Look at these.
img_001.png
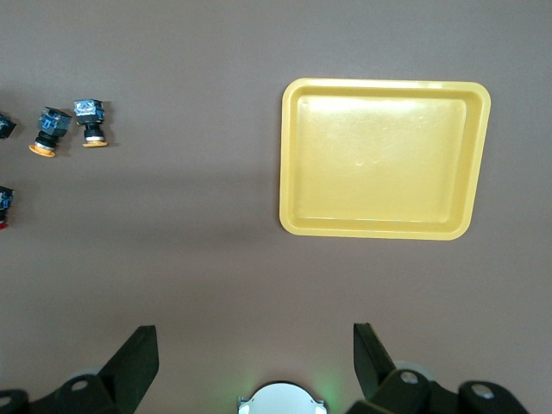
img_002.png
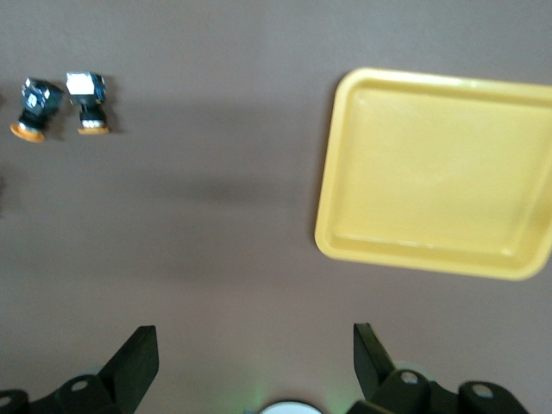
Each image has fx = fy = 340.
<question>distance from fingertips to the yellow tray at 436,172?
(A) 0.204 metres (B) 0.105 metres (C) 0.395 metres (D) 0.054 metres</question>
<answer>C</answer>
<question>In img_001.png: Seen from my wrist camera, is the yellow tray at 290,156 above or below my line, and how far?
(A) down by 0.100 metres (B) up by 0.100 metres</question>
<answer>B</answer>
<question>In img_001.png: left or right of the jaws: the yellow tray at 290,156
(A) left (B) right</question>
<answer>B</answer>
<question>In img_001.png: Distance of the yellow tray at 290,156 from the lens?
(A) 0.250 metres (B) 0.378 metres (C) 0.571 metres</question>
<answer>C</answer>
